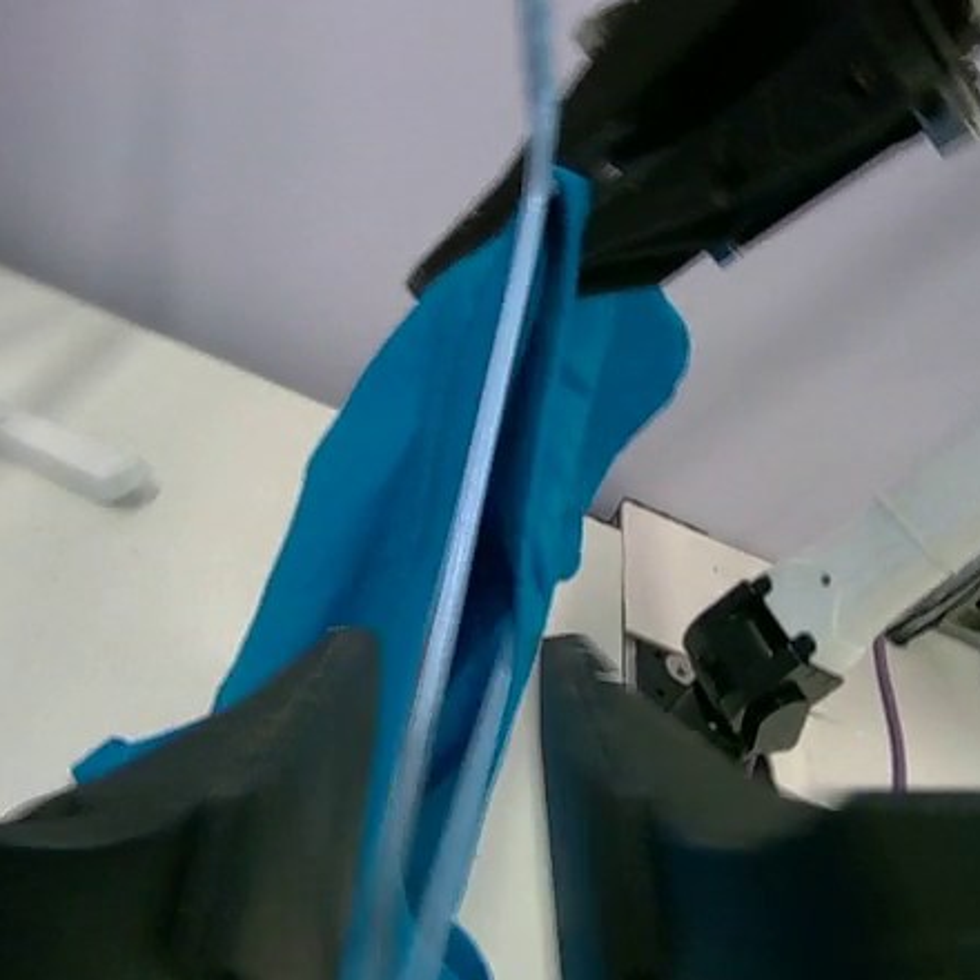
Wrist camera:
What's the lateral misalignment of the cloth at (x=388, y=506) relative to the jaws?
=> left: 1.9 cm
Camera distance of the cloth at (x=388, y=506)?
=> 21.5 cm
